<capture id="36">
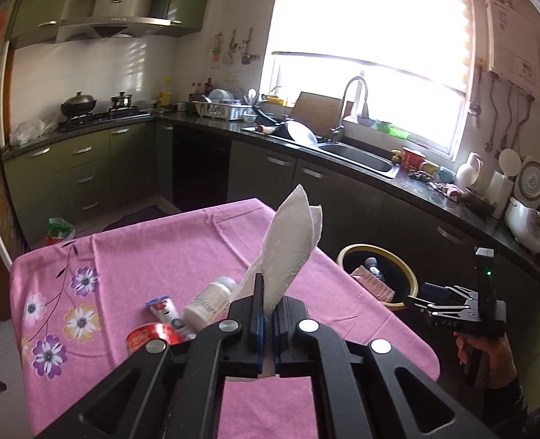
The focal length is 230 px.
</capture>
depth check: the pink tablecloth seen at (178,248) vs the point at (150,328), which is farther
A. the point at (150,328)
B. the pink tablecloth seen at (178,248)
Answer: B
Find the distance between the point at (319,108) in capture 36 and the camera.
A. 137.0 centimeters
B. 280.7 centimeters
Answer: A
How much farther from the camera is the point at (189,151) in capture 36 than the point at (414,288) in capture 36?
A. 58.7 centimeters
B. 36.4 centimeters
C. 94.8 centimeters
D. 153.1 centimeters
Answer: C
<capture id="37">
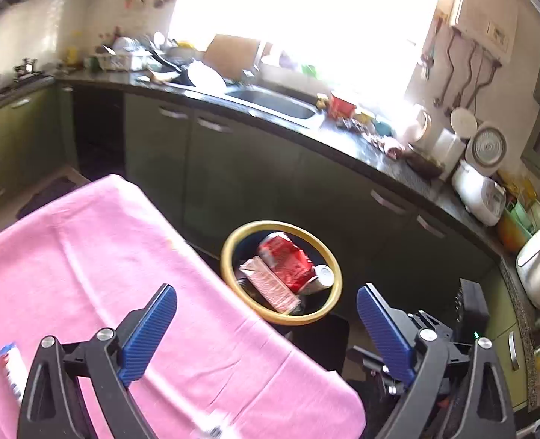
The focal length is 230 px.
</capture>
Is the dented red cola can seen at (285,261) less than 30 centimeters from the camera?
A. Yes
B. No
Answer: B
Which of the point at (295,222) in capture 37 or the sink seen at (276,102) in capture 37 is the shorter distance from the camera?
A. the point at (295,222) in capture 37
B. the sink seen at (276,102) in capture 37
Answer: A
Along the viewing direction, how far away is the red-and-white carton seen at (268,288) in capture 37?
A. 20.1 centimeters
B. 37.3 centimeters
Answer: B
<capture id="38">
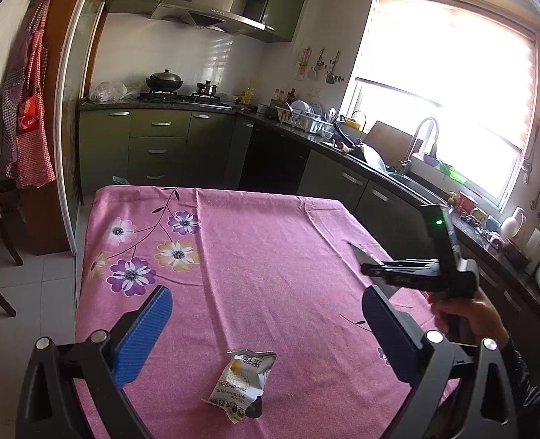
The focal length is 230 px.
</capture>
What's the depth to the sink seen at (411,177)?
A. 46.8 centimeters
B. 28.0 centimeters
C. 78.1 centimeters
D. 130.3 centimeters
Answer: D
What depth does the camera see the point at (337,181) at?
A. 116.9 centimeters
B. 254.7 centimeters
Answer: A
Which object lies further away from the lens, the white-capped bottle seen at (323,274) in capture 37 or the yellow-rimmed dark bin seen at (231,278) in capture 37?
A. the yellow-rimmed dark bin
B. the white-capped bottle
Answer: B
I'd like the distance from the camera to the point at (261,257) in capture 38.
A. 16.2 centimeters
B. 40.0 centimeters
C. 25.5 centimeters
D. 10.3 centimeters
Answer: B
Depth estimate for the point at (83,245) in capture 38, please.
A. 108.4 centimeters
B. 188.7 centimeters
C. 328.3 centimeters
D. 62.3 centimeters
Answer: A
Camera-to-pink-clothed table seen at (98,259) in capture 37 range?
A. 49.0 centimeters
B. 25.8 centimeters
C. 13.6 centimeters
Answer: B
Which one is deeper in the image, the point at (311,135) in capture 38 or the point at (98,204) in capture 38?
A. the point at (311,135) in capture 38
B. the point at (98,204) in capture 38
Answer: A
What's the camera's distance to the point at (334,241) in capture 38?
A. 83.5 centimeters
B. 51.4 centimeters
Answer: B
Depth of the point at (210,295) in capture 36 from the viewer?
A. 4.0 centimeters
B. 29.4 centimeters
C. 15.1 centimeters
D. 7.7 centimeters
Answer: B
